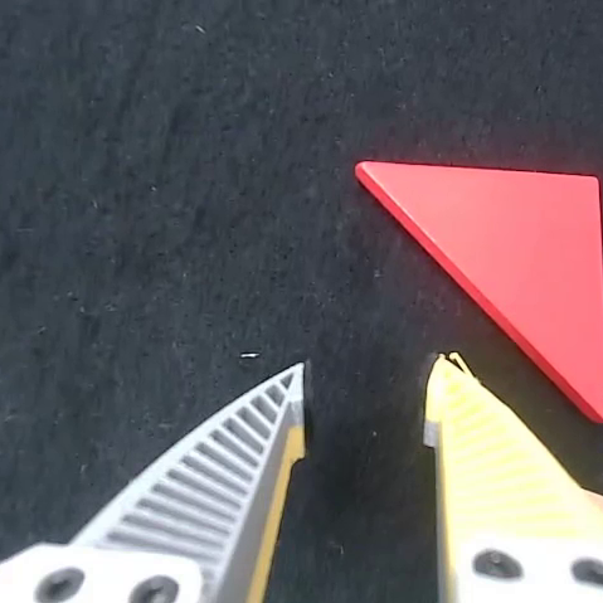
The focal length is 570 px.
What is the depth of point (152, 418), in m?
0.145
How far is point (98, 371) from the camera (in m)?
0.145
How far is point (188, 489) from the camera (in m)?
0.091
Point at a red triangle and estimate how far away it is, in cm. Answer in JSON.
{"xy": [506, 264], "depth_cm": 15.7}
